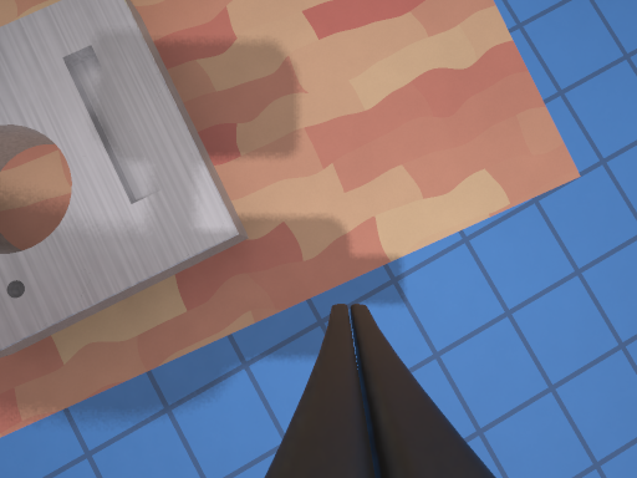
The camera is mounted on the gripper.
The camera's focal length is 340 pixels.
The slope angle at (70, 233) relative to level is 0°.
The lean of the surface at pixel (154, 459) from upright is 90°.
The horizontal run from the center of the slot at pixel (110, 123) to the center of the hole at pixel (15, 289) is 7.1 cm.
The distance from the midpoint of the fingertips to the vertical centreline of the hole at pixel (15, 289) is 12.2 cm.
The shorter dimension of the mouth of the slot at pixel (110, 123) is 1.2 cm.
